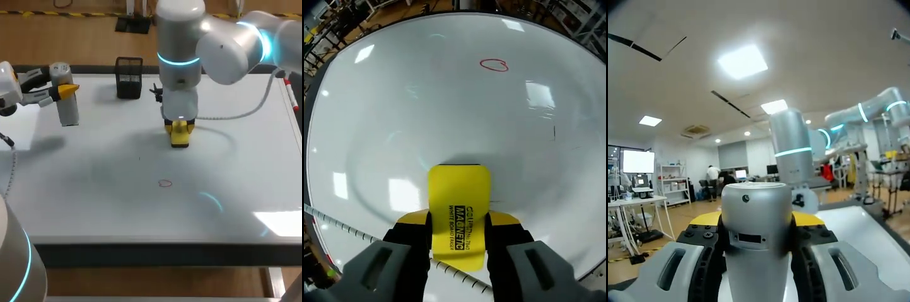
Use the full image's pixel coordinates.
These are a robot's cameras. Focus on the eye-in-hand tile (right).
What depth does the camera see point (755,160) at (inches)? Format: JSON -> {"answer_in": 208.5}
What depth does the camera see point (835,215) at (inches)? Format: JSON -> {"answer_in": 20.0}
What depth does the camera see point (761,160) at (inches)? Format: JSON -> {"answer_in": 205.8}
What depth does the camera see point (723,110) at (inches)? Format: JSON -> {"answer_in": 127.6}
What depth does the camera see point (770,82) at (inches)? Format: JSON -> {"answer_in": 92.9}
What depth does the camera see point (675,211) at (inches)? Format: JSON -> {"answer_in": 119.4}
